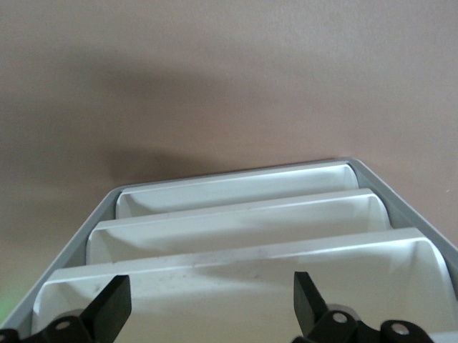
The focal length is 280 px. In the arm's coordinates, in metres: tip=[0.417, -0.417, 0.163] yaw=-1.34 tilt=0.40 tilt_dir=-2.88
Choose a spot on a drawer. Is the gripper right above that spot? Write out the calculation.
Drawer: at (236, 269)
Spot straight below the gripper: (214, 263)
Gap right in the image ≈ 0.014 m
Gap up in the image ≈ -0.003 m
Image right, in the arm's axes = (cos(yaw), sin(yaw)) = (cos(-1.34), sin(-1.34)) = (0.229, -0.973)
Image up, in the arm's axes = (-sin(yaw), cos(yaw)) = (0.973, 0.229)
Move = gap right · image right + gap up · image up = 0.014 · (0.229, -0.973) + (-0.003) · (0.973, 0.229) = (0.000, -0.014) m
New position = tip + move = (0.417, -0.417) + (0.000, -0.014) = (0.417, -0.431) m
Distance to move = √(0.000² + (-0.014)²) = 0.014 m
Lined up (within 0.02 m)? 0.014 < 0.02, so yes
